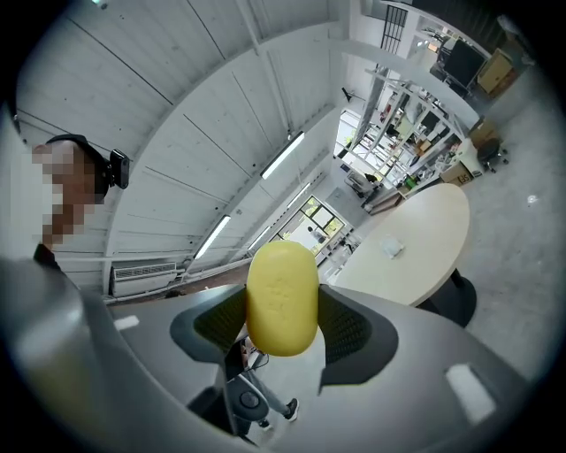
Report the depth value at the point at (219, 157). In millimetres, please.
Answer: approx. 1882mm
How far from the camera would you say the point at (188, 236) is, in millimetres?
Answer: approx. 2551mm
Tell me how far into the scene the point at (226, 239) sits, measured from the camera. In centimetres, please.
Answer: approx. 391.5cm
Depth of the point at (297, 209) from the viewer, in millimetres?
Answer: approx. 5291mm
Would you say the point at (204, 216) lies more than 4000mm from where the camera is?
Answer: no
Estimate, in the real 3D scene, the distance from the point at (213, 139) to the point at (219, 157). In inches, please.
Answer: approx. 13.3in
